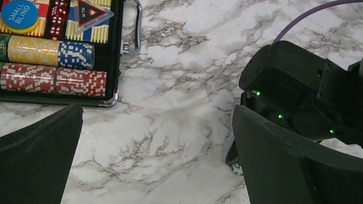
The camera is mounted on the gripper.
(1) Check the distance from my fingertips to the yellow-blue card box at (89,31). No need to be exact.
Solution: about 31 cm
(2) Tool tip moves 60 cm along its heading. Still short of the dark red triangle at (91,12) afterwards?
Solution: nope
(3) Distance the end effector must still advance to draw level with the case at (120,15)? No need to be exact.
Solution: about 28 cm
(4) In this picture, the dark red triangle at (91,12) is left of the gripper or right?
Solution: left
